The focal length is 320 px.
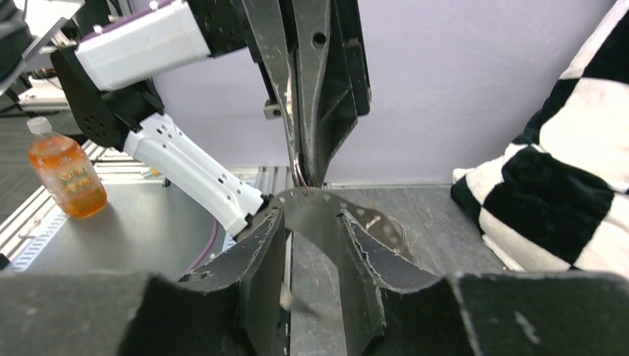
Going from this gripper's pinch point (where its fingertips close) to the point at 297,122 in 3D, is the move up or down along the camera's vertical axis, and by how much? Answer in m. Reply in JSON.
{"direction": "up", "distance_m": 0.047}

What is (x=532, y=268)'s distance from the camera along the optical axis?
512 mm

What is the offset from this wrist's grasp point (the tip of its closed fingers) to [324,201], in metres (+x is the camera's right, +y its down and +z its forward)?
(0.007, -0.006, 0.011)

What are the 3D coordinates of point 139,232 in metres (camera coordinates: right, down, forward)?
(-0.340, 0.104, 0.624)

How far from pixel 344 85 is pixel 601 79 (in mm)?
516

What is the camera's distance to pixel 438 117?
2.378 ft

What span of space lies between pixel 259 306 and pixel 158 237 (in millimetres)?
609

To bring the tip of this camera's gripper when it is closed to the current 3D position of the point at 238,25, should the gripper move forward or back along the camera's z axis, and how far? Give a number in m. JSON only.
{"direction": "forward", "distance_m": 0.123}

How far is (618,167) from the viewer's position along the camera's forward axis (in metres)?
0.442

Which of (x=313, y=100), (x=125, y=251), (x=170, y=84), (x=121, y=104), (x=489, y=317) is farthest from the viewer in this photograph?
(x=170, y=84)

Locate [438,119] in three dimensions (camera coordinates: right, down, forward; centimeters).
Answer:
(28.4, -13.7, 72.6)

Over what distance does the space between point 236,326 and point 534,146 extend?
624 mm

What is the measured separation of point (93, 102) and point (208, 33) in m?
0.191

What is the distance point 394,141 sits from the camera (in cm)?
76.1

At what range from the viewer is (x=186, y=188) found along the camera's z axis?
44.7cm

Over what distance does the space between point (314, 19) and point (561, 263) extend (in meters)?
0.513

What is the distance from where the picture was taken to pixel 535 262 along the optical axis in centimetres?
50.2

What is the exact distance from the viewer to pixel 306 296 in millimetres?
520

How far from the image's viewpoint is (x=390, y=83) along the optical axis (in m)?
0.674

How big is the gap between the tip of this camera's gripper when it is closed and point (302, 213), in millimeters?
13

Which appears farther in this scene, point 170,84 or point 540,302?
point 170,84

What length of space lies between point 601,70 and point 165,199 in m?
0.827

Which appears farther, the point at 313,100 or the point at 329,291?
the point at 329,291

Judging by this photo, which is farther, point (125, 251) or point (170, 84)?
point (170, 84)

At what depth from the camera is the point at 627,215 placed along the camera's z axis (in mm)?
431

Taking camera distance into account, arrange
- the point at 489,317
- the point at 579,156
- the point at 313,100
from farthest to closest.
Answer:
the point at 579,156 > the point at 313,100 > the point at 489,317

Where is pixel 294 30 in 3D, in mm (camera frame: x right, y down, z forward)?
(-11, -84, 180)
